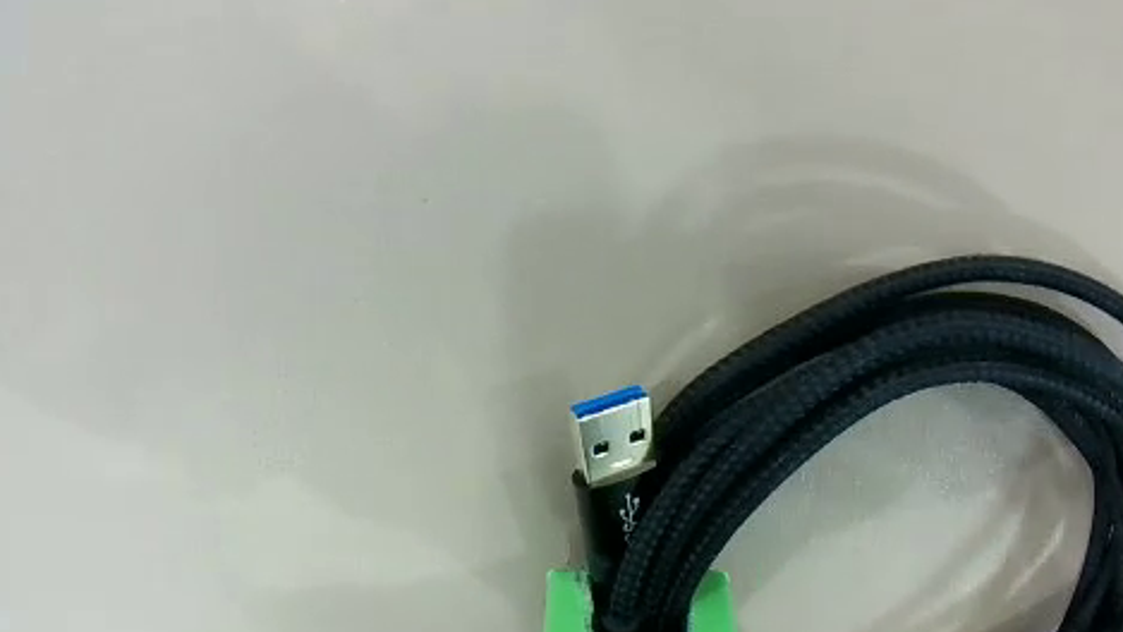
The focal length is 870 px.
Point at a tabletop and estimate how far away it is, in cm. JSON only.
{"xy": [195, 185], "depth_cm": 12.8}
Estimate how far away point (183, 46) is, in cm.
11.9
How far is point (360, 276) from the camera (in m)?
0.14
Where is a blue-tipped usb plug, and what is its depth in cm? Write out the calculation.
Pixel: (614, 441)
Opposite edges: (608, 393), (623, 481)
Size in pixels = sqrt((623 - 608)^2 + (481 - 393)^2) = 89 px
Actual size: about 1.4 cm
Depth = focal length * actual size / size in pixels = 870 * 1.4 / 89 = 13.7 cm
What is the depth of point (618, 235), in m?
0.14
